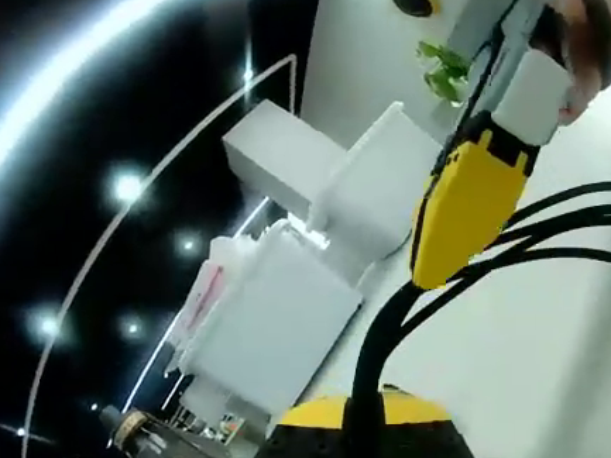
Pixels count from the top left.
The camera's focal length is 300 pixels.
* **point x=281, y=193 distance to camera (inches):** 130
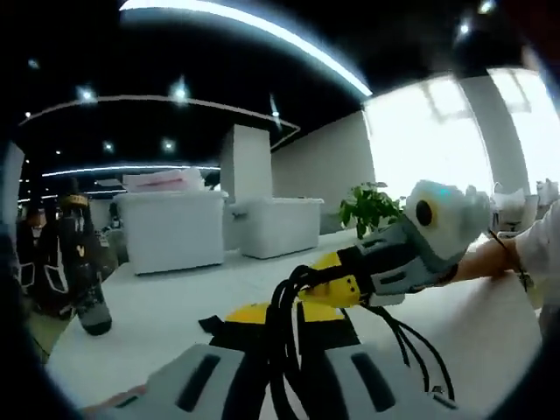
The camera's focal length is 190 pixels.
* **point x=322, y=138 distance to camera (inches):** 131
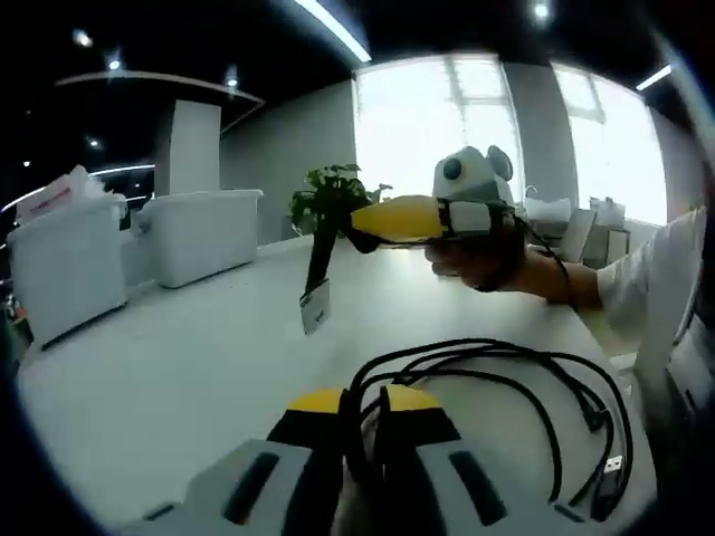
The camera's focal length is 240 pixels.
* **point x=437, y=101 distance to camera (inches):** 77
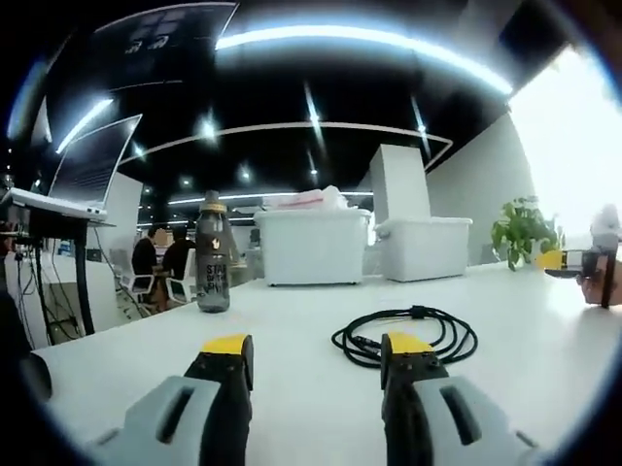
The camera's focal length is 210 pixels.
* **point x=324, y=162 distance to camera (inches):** 165
